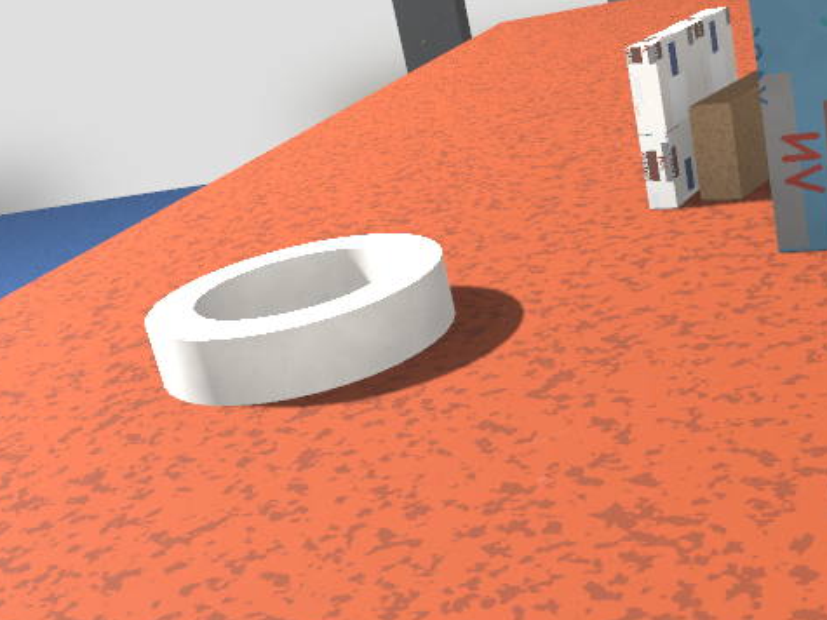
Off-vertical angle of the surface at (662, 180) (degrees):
0°
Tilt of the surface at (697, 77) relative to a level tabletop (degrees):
90°
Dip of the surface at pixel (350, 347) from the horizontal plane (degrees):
90°
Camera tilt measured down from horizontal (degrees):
18°
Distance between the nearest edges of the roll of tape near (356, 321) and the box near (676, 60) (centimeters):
11.4cm
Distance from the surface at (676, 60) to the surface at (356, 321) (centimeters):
20.9cm
